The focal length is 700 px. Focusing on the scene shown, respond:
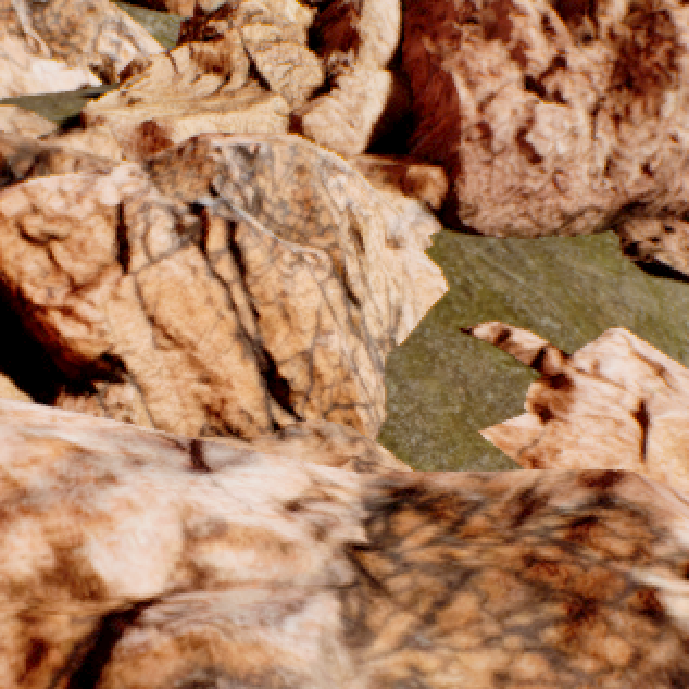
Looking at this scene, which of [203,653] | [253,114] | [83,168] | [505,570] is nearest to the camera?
[203,653]

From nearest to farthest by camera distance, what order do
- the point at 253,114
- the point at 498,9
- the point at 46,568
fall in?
the point at 46,568, the point at 253,114, the point at 498,9

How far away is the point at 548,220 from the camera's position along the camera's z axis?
46.7 feet

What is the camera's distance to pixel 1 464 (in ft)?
12.6

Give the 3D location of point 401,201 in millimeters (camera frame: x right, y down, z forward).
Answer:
(943, -2582, 13850)

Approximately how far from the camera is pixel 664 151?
1477 centimetres

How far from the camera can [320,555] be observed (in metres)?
4.17

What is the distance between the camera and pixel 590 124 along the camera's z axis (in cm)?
1458

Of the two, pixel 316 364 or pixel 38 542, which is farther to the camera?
pixel 316 364

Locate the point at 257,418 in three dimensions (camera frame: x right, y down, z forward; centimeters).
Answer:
(-124, 106, 948)

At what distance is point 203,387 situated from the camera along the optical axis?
914cm

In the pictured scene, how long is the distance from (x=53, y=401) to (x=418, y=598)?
6.25m

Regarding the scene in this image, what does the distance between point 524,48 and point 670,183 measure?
12.7ft

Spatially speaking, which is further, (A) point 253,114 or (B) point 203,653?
(A) point 253,114

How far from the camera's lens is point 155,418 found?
880cm

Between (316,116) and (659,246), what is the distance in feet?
23.3

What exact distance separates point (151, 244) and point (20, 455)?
537cm

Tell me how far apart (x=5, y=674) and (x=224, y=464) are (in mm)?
1953

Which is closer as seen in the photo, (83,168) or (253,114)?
(83,168)

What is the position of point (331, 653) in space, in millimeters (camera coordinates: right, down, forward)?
(-78, 1674, 3583)

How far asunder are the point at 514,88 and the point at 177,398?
948cm

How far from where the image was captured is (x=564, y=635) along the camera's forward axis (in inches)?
146

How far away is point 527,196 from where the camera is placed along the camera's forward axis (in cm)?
1427
